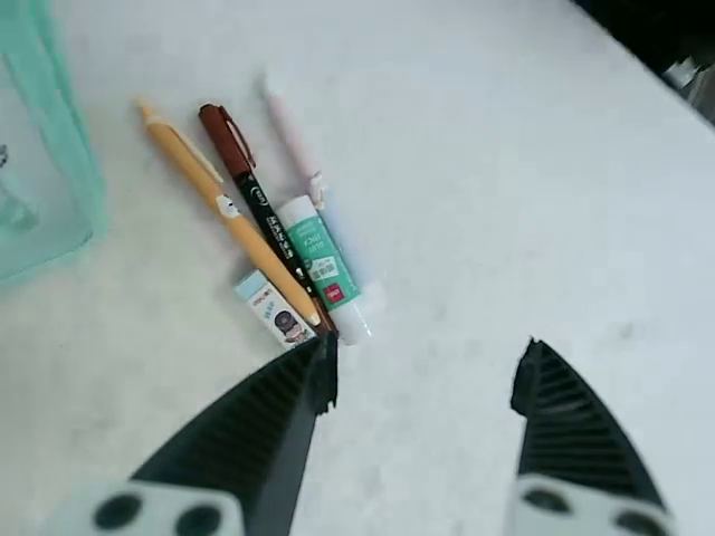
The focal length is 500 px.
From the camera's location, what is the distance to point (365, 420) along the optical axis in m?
0.313

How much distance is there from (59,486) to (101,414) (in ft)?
0.123

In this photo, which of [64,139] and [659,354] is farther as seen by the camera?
[659,354]

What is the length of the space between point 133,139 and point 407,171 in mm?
167

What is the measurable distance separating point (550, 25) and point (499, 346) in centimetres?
26.0

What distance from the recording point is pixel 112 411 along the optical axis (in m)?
0.258

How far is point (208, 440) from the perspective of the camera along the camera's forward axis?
0.095 meters

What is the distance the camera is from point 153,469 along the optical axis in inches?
3.37

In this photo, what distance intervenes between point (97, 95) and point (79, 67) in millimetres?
18

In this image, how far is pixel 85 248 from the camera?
0.268 metres

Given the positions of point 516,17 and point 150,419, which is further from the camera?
point 516,17

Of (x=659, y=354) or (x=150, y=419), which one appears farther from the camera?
(x=659, y=354)

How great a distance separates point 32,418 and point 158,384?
58 millimetres

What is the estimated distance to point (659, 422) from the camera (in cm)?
38.8

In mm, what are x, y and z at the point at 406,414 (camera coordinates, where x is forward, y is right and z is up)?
(322, 24, -94)

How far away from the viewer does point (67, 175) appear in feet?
0.885

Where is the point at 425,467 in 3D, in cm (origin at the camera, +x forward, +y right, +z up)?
(32.0, 3.6, -12.6)

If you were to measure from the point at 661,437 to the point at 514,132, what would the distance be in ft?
0.848

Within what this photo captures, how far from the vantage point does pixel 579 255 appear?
38.3 cm

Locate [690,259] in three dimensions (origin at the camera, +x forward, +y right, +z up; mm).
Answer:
(420, 268, 7)

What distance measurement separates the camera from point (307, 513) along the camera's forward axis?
29.3 cm
